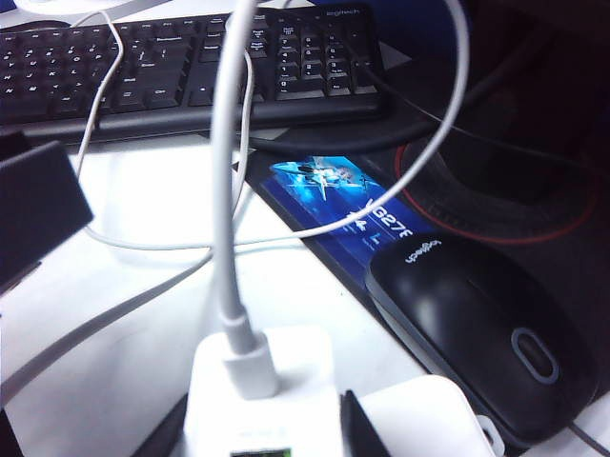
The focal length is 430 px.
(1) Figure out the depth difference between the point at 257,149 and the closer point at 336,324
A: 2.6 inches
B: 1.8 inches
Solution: A
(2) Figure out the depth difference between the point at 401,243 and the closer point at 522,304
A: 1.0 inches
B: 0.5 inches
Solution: A
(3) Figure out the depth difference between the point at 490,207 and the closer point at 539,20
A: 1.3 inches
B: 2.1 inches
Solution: B
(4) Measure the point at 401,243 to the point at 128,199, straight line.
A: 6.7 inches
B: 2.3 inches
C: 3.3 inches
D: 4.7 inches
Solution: A
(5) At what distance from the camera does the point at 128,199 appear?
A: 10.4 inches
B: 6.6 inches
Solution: A
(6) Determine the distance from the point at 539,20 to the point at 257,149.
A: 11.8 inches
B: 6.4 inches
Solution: B
